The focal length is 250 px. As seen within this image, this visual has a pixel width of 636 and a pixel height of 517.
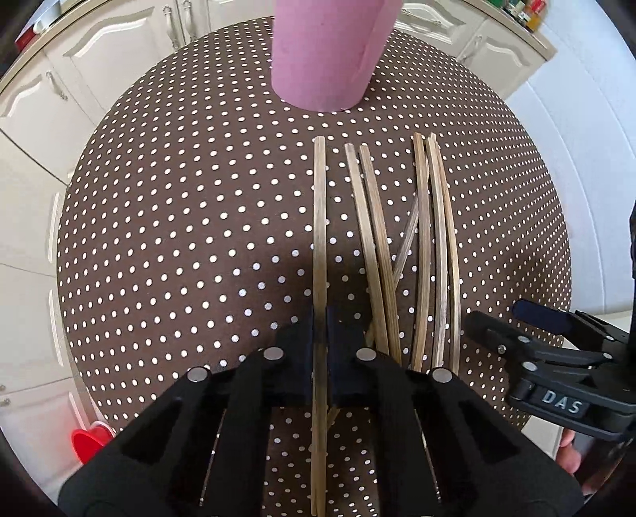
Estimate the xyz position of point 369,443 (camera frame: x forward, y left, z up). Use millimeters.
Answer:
(112, -31, -121)

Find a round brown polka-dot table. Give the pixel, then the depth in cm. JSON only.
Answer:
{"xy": [179, 239], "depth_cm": 12.2}

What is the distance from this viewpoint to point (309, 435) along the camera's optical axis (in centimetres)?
10.9

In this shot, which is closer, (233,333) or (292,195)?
(233,333)

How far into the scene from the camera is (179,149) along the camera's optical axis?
5.26 inches

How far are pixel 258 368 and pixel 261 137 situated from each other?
135 millimetres

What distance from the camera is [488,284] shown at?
0.15 metres

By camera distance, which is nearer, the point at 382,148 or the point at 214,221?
the point at 214,221

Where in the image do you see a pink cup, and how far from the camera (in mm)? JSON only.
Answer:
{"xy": [326, 52], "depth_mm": 110}

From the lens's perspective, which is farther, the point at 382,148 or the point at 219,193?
the point at 382,148

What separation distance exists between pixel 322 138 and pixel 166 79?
0.508ft

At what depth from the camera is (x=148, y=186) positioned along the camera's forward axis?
12.5 cm

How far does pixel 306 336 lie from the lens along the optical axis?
0.09m

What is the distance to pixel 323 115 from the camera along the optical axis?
157 millimetres

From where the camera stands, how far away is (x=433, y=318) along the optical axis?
0.14 m

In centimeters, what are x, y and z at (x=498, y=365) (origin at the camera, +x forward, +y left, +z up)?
(13.8, -14.1, -9.5)

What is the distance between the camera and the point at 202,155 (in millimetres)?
135

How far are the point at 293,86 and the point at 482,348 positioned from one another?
0.23m

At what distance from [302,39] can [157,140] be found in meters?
0.12
